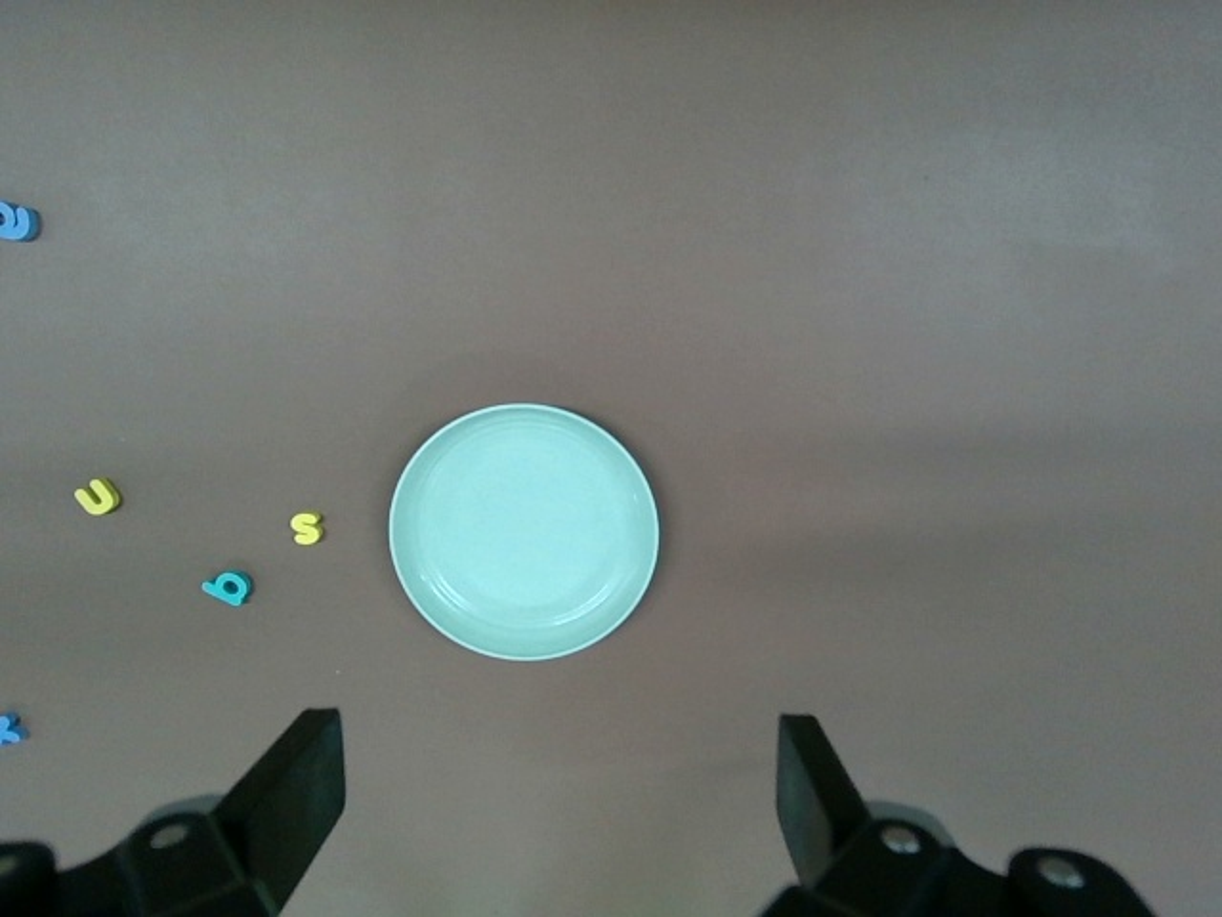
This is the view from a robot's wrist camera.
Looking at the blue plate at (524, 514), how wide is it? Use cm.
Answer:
19.6 cm
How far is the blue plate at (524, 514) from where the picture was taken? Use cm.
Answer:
56.0 cm
